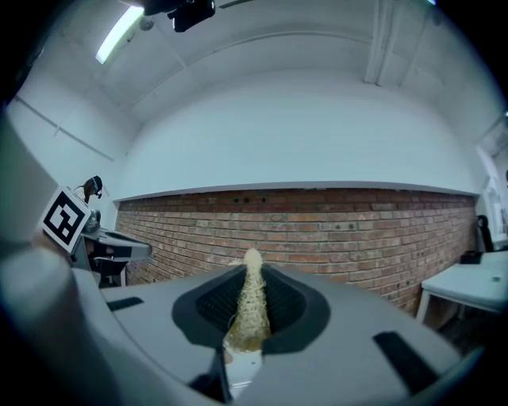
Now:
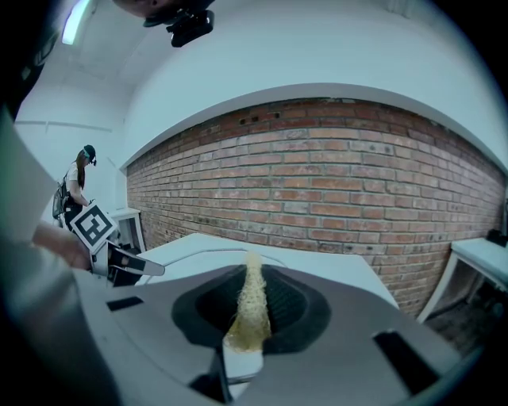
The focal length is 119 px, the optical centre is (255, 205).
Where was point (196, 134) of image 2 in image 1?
[195, 200]
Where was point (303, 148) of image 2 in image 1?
[282, 230]
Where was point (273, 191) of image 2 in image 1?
hidden
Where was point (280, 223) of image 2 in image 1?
hidden
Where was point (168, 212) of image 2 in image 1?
[159, 262]
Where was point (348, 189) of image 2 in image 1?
[317, 262]
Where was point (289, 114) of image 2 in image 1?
[273, 200]
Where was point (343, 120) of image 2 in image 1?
[315, 205]
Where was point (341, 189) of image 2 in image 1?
[311, 262]
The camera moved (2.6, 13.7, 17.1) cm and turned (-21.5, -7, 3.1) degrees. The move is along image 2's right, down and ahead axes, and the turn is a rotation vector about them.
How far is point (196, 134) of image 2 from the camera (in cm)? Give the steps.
Match in image 1: (195, 200)
Lens distortion: too large to triangulate
Depth by eye: about 71.5 cm
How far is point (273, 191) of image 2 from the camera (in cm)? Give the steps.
Match in image 1: hidden, so can't triangulate
Depth by eye: about 56.7 cm
